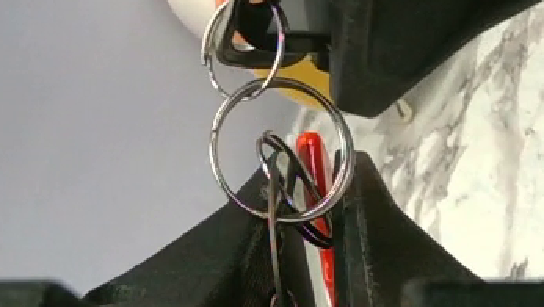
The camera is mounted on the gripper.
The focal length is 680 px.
For the surface at <38, 165> and the surface at <516, 273>, whose distance to the camera is larger?
[A] the surface at <516, 273> [B] the surface at <38, 165>
Answer: B
What is the distance between the surface at <55, 151> and the surface at <424, 28>, measured point to point?
[A] 23.0 inches [B] 14.4 inches
Answer: A
Depth to the surface at <55, 151>, please.
[A] 14.1 inches [B] 7.7 inches [C] 25.9 inches
Answer: C
depth of the surface at <424, 28>
[A] 4.7 inches [B] 3.3 inches
Answer: A
Let me know whether the surface at <295, 241> is farther from the camera than 8 inches.
[A] No [B] Yes
Answer: A
How far is the surface at <502, 257> located from the surface at <295, 241>?
[A] 10.8 inches [B] 16.8 inches [C] 7.0 inches [D] 4.5 inches
Answer: B
What's nearer the camera in this picture, the surface at <76, 210> or the surface at <502, 257>?
[A] the surface at <502, 257> [B] the surface at <76, 210>
Answer: A
Measure the surface at <516, 273> to the surface at <76, 210>, straight line.
[A] 10.0 inches [B] 16.3 inches
Answer: B
